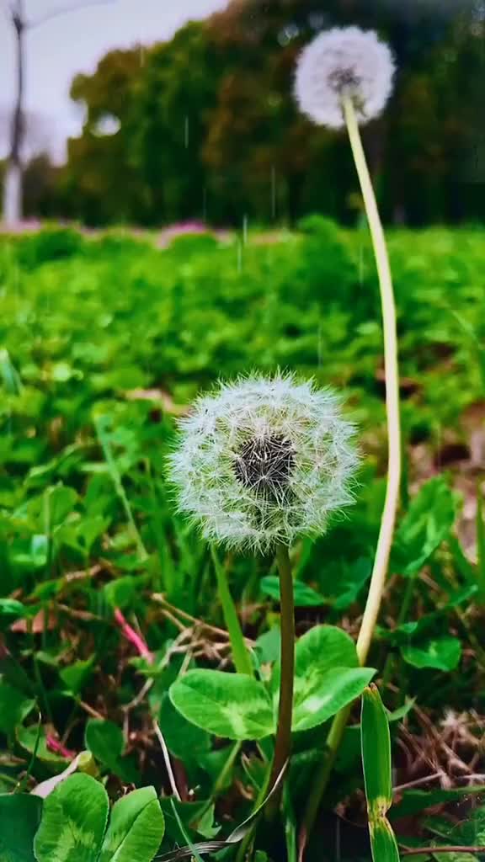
Distance from camera to the green leaf at [323, 676]: does it exceed 20 cm? yes
Depth to the dandelion seed head at [264, 461], please. I need it in centimetres. Roughly is fine. 29
Quick check: how far is the dandelion seed head at [264, 461] from the tall dandelion flower at [360, 99] (centimetres)? Roughly is fine. 20
Is the tall dandelion flower at [360, 99] or is the grass blade at [231, 619] the farther one from the camera? tall dandelion flower
I'm wondering how far point [164, 609] is from the green leaf at [323, 676]. I need it in centimetres. Roughly is fine. 9
